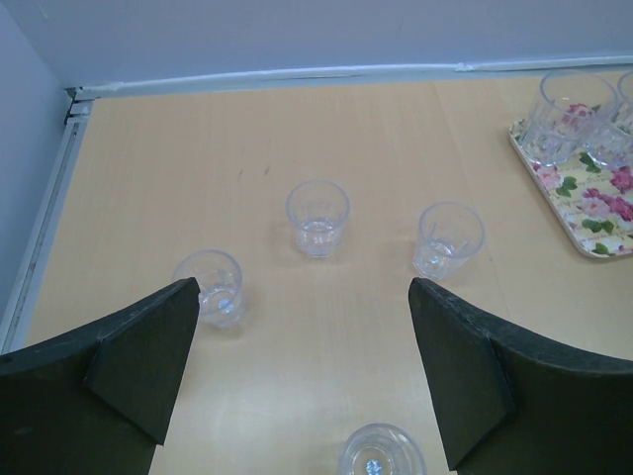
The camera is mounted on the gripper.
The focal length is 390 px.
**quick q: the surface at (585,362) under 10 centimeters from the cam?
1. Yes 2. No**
1

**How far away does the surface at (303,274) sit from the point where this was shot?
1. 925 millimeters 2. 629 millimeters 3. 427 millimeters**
3

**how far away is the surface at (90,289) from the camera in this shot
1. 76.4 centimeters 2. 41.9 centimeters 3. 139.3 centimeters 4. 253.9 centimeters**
2

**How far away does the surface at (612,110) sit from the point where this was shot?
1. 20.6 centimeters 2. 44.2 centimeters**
2

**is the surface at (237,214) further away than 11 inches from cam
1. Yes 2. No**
1

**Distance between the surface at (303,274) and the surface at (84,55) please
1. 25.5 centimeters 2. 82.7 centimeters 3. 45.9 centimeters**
3

